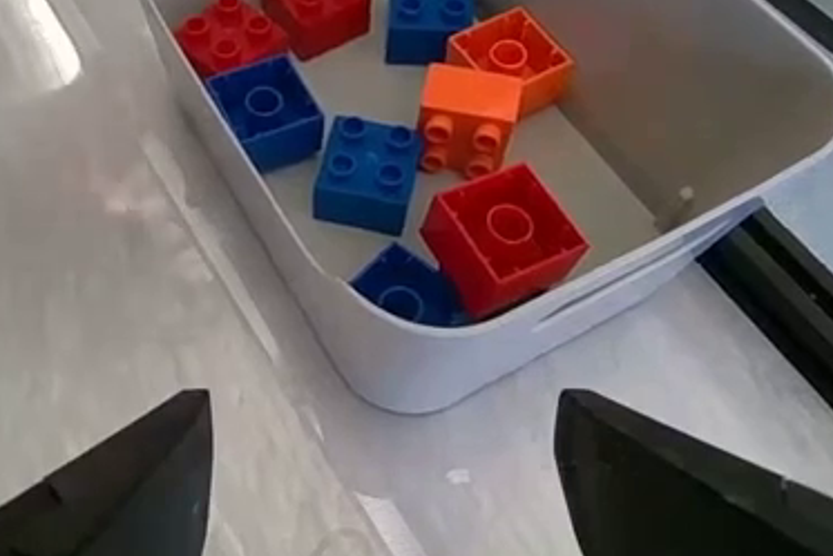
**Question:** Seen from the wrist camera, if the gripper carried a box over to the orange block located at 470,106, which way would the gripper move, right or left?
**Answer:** right

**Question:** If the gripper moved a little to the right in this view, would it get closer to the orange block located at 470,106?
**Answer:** yes

